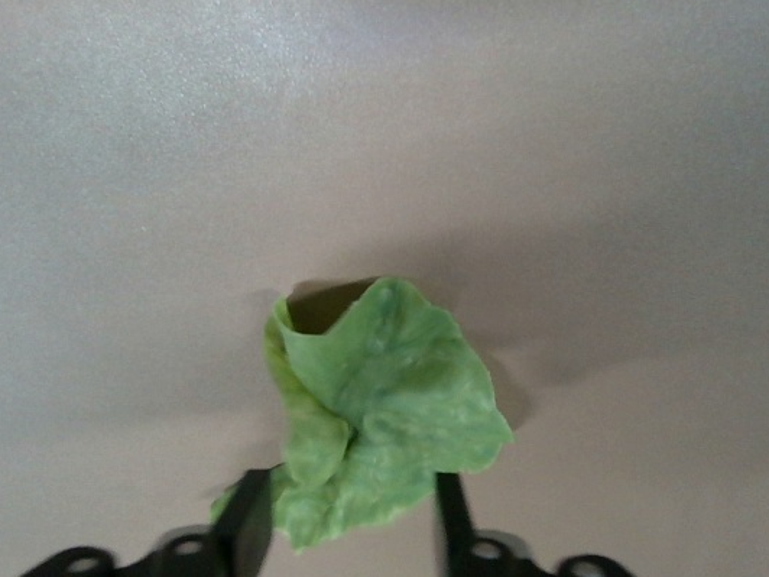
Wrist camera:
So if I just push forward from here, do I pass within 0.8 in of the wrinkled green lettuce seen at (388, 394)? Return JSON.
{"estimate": false}

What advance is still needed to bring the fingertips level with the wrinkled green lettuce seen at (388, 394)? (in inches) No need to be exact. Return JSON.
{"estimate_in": 1}

